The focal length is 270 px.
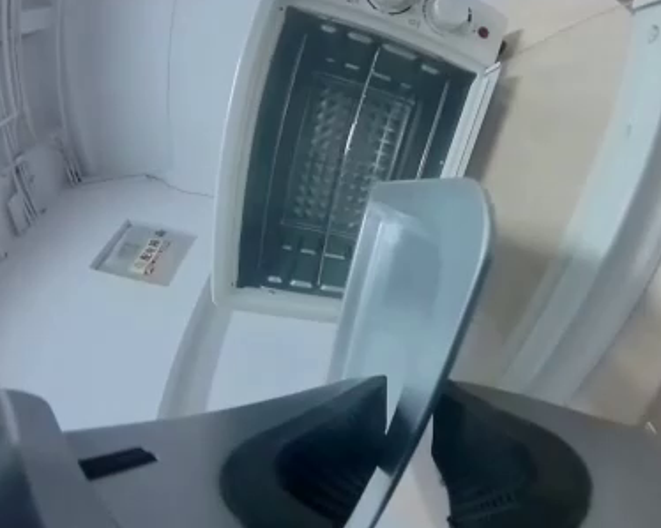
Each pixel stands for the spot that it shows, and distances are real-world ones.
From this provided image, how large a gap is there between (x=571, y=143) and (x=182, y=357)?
161.6 cm

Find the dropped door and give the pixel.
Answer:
(619, 195)

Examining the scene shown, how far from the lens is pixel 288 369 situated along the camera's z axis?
1438 millimetres

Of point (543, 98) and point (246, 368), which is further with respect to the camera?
point (246, 368)

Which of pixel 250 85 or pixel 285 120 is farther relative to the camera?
pixel 285 120

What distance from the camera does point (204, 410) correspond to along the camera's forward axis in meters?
1.229

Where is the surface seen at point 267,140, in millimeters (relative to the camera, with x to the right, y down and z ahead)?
(-80, -144, 309)

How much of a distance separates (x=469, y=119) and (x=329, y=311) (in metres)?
0.288

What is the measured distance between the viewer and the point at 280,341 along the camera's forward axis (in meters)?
1.550

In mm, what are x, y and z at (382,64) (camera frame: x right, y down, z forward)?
(47, -234, 263)

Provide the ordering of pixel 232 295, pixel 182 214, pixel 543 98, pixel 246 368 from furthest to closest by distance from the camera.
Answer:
pixel 182 214 > pixel 246 368 > pixel 232 295 > pixel 543 98

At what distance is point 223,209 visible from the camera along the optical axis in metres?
0.290

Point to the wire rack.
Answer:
(329,152)

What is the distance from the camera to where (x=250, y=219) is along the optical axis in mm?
331

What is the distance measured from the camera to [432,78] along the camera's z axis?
26.8 cm

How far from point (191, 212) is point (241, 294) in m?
1.875

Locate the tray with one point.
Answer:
(412, 285)

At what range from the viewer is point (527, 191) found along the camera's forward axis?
0.571 ft

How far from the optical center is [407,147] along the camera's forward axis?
315 millimetres

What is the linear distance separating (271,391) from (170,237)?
1186 millimetres
